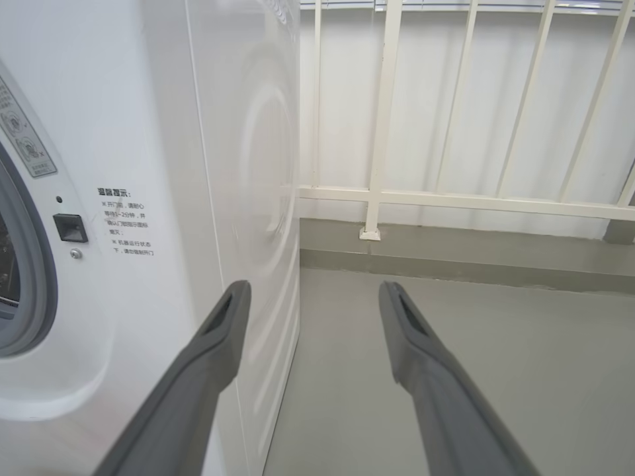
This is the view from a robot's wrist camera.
Between the spot at (294, 133) and the spot at (333, 352), what's closest to the camera?

the spot at (294, 133)

Between the spot at (5, 172) and the spot at (484, 213), what's closest to the camera?

the spot at (5, 172)

Between the spot at (547, 407) and the spot at (67, 307), what's closest to the camera?

the spot at (67, 307)

Estimate depth: the spot at (347, 438).

57.8 centimetres

